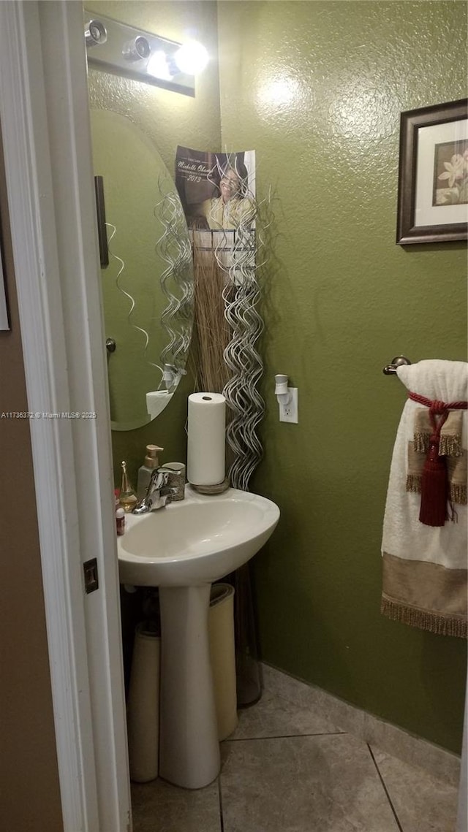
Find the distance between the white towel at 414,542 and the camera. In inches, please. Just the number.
80.8
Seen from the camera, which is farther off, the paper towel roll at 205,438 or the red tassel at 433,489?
paper towel roll
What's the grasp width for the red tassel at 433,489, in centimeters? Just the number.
6.9
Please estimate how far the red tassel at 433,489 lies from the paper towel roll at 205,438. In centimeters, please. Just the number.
67.9
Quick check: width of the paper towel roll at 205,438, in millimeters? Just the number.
110
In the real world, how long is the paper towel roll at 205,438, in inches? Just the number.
10.6
